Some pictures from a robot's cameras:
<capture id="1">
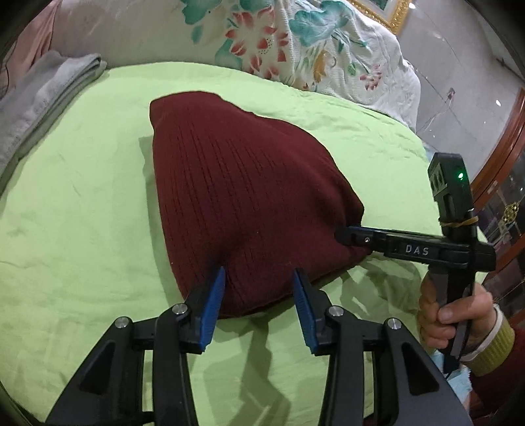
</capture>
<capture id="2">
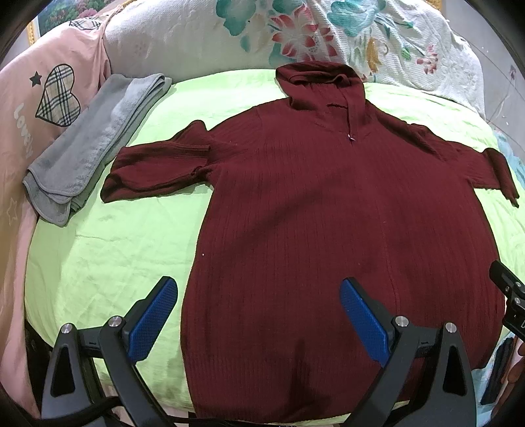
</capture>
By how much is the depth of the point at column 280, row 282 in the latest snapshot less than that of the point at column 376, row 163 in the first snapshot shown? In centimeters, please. 20.6 cm
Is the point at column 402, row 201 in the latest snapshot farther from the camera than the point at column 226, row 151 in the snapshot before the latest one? Yes
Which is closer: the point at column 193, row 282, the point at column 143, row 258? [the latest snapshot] The point at column 193, row 282
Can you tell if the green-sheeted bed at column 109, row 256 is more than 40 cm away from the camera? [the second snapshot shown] No
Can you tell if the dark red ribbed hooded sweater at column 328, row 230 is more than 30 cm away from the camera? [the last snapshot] No
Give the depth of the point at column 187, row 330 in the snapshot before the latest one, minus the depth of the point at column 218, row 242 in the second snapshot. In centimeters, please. -15.7 cm
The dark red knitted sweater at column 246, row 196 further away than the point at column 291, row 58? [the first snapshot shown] No
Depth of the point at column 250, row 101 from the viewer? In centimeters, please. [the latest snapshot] 41.1 cm
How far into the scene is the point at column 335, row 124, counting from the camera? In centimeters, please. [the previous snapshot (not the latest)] 46.2 cm
